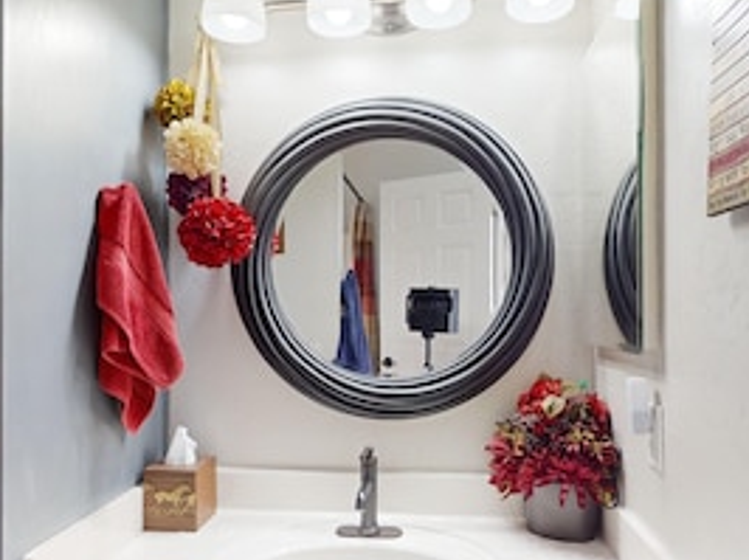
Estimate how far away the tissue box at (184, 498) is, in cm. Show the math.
Edges: (178, 465), (178, 532)
Real size ≈ 14.4 cm
Apparent size = 532 - 465 = 67 px
Focal length ≈ 740 px
Depth = focal length × real size / apparent size = 740 × 14.4 / 67 = 159.0 cm
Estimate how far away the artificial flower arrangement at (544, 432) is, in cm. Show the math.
Edges: (485, 448), (619, 448)
Real size ≈ 27.5 cm
Apparent size = 619 - 485 = 134 px
Depth = focal length × real size / apparent size = 740 × 27.5 / 134 = 151.9 cm
